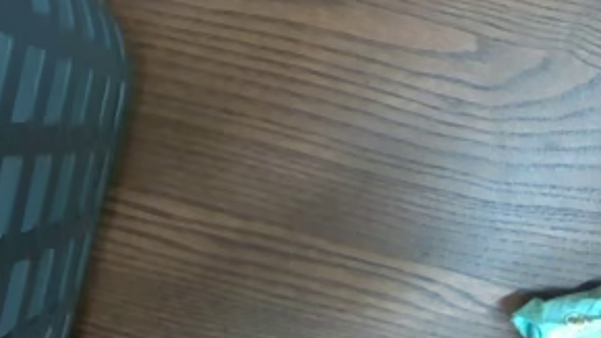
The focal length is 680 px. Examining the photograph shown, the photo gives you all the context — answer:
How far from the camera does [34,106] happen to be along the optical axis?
0.757ft

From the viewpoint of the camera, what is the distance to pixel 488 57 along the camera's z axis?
0.341m

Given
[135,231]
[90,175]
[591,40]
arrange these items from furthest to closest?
[135,231], [591,40], [90,175]

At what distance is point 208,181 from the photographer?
0.361 m

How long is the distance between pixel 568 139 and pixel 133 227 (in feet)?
0.755

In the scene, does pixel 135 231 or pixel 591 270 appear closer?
pixel 591 270

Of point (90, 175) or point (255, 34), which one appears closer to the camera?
point (90, 175)

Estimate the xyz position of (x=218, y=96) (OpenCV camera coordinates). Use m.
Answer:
(-0.040, -0.037, 0.359)

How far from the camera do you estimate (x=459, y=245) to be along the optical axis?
0.344m

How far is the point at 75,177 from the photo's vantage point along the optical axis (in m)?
0.282

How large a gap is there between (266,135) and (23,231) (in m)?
0.140

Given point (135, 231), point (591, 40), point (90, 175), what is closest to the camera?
point (90, 175)

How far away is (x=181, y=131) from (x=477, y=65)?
157mm

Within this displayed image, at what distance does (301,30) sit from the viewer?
353mm

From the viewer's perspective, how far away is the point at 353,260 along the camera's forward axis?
35.2cm

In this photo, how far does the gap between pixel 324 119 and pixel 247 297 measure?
10.0cm

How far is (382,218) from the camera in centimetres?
34.9

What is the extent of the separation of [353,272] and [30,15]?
0.654 feet

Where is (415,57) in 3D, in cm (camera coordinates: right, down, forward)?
(6.0, -5.8, 34.6)

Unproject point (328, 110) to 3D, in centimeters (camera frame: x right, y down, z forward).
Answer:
(1.6, -3.0, 35.2)

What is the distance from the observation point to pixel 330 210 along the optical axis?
0.353 metres

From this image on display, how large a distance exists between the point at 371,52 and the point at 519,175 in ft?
0.328

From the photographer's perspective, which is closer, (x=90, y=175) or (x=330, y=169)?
(x=90, y=175)
